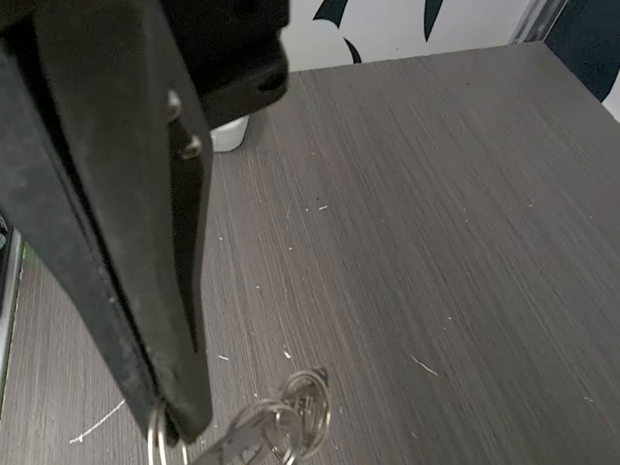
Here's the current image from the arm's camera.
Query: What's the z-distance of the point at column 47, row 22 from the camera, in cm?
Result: Looks like 7.0 centimeters.
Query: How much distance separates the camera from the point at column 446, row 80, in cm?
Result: Roughly 71.2 centimeters from the viewpoint.
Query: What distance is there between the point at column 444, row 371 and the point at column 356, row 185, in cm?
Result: I'd say 21.7 centimeters.
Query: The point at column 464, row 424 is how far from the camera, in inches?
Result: Somewhere near 15.8 inches.
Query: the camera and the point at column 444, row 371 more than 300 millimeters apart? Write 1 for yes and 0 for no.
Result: 1
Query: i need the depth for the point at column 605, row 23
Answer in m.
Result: Roughly 0.750 meters.
